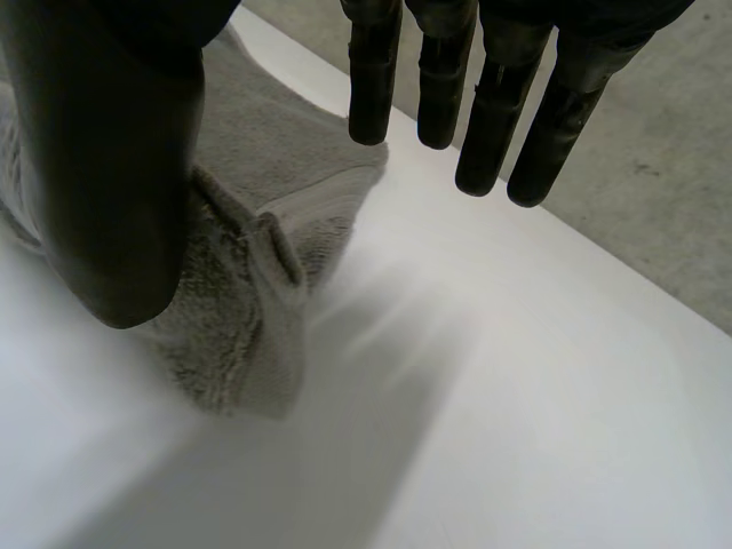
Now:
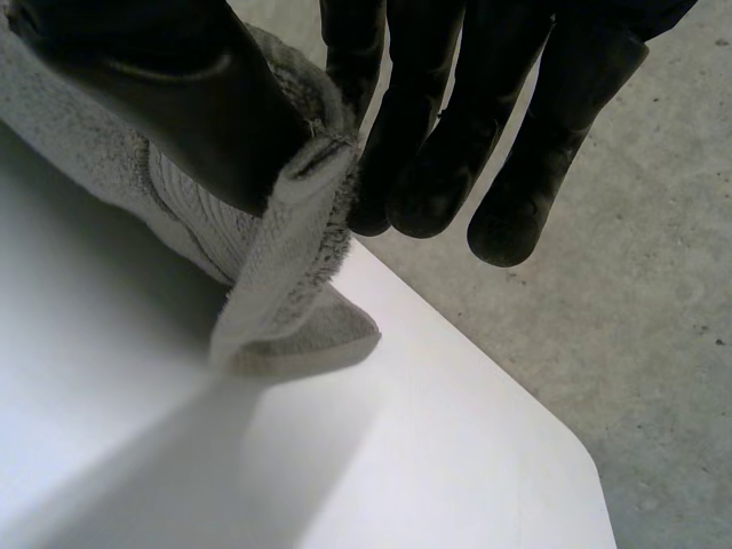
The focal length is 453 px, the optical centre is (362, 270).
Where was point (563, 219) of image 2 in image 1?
[705, 93]
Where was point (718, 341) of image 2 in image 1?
out of view
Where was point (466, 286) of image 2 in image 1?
[589, 186]
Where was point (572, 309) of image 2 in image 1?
[718, 195]
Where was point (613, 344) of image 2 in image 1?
out of view
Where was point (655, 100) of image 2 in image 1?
out of view
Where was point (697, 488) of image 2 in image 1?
out of view
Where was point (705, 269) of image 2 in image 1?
out of view
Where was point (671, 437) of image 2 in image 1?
out of view
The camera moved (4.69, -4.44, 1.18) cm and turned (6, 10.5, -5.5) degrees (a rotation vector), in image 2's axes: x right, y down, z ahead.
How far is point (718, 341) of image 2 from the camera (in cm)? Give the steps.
Same point in image 1: out of view, so can't triangulate
Estimated depth ≈ 53.9 cm
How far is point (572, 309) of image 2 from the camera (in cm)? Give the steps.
Same point in image 1: (718, 195)
Lens distortion: small
Corrected for the turn = (718, 195) rotated by (-6, -10.5, 5.5) degrees = (600, 275)
Shift in y = 275 - 309 = -34 px
Pixels from centre = 275 - 270 = 5 px
Depth = (focal length * move down - pixels from centre * move ahead) / shift = (453 * (-4.44) - 5 * 1.18) / (-34) = (-2011.32 - 5.9) / (-34) = -2017.22 / (-34) = 59.3 cm
